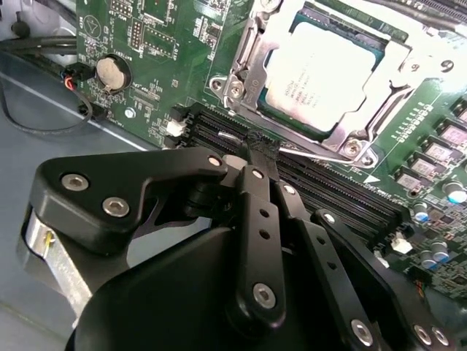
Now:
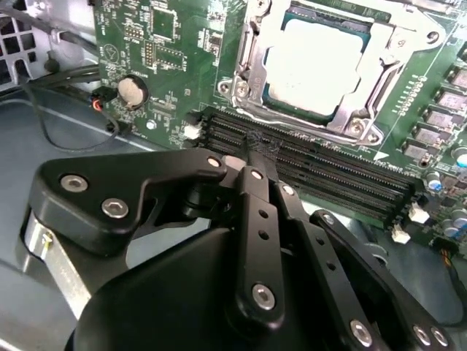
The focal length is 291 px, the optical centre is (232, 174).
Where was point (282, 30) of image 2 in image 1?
[290, 32]
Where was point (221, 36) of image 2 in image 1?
[220, 28]
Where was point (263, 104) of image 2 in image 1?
[257, 109]
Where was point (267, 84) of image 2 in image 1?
[265, 88]
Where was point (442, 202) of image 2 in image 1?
[425, 233]
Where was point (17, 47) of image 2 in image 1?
out of view
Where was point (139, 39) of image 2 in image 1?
[127, 16]
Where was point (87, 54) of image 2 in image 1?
[64, 23]
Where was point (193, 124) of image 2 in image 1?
[177, 120]
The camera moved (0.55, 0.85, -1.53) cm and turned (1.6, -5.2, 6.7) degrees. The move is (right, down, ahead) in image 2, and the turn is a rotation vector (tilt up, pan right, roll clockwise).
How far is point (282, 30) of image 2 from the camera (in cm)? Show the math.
Same point in image 1: (290, 32)
Lens distortion: small
Corrected for the turn = (290, 32) rotated by (-1.6, 5.2, -6.7) degrees = (300, 32)
Parallax in x = 300 − 282 = 18 px
Pixels from centre = 300 − 232 = 68 px
Depth = (focal length × move right − pixels from centre × move ahead) / parallax = (291 × 0.55 − 68 × (-1.53)) / 18 = (160.05 − (-104.04)) / 18 = 264.09 / 18 = 14.7 cm
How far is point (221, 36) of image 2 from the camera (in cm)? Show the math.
Same point in image 1: (220, 28)
Lens distortion: small
Corrected for the turn = (220, 28) rotated by (-1.6, 5.2, -6.7) degrees = (230, 39)
Parallax in x = 230 − 221 = 9 px, too small to triangulate
Depth by eye ≈ 16.5 cm
